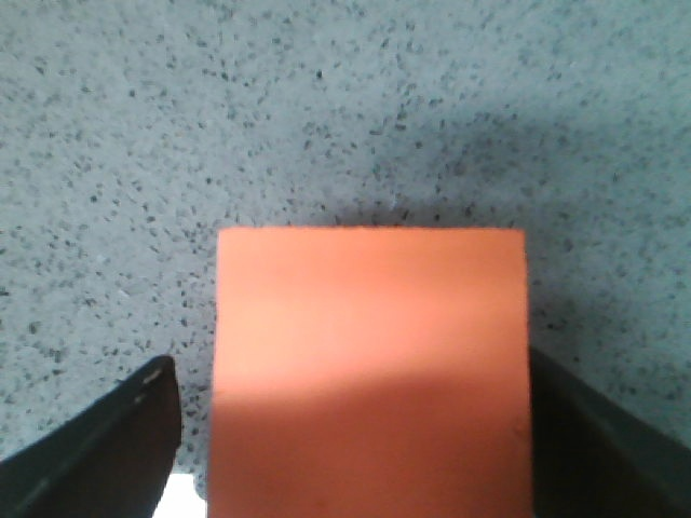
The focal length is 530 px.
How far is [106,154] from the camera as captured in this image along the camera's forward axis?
0.17 metres

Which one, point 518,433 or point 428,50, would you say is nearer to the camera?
point 518,433

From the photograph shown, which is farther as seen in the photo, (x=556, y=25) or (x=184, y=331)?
(x=556, y=25)

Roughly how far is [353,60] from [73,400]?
0.14m

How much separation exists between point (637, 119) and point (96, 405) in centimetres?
17.7

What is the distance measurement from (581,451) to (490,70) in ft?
0.43

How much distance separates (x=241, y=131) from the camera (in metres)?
0.17

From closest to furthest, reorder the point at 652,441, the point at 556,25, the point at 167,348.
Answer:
the point at 652,441 < the point at 167,348 < the point at 556,25

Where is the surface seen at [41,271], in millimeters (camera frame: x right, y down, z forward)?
(-92, 8, 165)

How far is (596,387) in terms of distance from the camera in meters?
0.16

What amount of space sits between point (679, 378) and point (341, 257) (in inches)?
4.85

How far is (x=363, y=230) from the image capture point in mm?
105

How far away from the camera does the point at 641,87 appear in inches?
7.03

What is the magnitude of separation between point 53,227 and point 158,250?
0.03 metres

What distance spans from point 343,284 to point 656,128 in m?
0.13

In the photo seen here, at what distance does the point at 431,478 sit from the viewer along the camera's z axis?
3.77 inches

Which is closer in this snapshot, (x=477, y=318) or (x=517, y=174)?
(x=477, y=318)

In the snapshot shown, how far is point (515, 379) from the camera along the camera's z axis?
9.9 cm

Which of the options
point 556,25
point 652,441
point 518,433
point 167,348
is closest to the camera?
point 652,441

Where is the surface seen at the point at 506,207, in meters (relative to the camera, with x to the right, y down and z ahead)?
(0.053, -0.012, 0.171)

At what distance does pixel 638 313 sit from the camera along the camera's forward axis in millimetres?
165

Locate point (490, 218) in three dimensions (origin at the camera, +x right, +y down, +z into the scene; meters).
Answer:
(0.047, -0.009, 0.170)

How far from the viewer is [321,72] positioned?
0.585 ft
